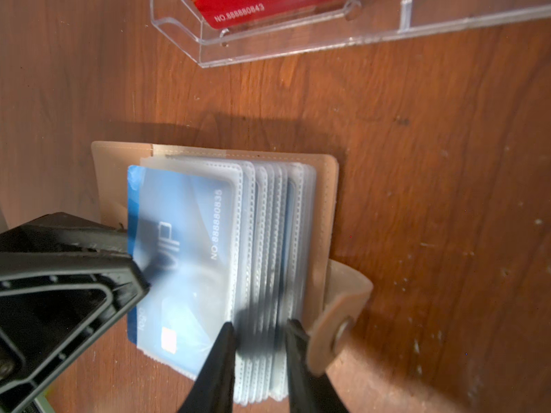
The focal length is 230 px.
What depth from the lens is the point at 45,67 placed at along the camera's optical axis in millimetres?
215

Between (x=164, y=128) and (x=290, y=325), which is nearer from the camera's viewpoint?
(x=290, y=325)

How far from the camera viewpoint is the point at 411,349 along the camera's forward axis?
90 mm

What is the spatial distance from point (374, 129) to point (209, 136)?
8.2cm

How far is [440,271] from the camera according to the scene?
0.084m

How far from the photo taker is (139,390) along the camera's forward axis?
0.178 metres

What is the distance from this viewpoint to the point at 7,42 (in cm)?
25.5

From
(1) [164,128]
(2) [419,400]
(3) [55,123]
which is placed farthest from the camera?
(3) [55,123]

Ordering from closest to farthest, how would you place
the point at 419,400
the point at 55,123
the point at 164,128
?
the point at 419,400 < the point at 164,128 < the point at 55,123

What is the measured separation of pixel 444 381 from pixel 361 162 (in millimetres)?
79

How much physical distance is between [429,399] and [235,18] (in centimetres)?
16.8

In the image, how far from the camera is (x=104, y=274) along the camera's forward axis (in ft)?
0.351

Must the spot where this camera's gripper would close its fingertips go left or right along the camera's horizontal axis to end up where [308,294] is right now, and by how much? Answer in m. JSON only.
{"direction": "right", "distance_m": 0.018}

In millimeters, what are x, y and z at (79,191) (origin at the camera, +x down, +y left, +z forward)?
(-13, 177, 199)

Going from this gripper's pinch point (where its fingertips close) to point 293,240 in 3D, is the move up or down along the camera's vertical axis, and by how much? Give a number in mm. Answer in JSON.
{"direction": "up", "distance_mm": 37}

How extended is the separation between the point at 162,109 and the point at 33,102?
21.6 centimetres

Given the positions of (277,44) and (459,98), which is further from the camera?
(277,44)

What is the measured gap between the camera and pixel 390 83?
85 mm

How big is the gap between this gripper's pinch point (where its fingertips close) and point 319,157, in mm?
72

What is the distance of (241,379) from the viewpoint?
8.5 cm

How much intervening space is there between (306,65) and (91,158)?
0.627ft

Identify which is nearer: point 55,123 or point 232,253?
point 232,253

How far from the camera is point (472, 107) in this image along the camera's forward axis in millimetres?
76

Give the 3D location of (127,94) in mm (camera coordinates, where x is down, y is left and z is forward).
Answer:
(-74, 105, 156)

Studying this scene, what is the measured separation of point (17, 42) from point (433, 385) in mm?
447

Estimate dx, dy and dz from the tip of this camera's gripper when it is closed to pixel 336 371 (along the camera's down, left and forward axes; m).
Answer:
(0.018, -0.031, 0.008)

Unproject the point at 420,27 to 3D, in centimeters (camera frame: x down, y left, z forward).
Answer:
(-5.6, -4.8, 7.9)
